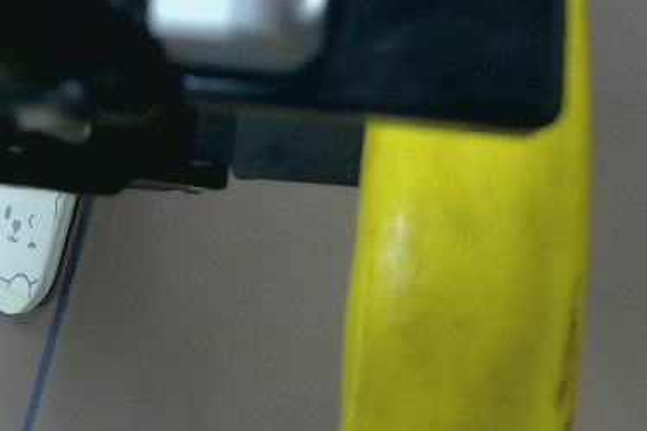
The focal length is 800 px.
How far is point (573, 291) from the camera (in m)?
0.111
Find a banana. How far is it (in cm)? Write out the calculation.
Pixel: (473, 231)
Opposite edges: (363, 164), (589, 184)
Size in the image = √((589 - 363)² + (184 - 164)²) = 227 px
True size ≈ 3.2 cm
Distance from the camera = focal length · true size / size in the image = 800 · 3.2 / 227 = 11.3 cm
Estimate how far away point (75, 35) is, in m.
0.070
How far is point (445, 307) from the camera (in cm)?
10.8
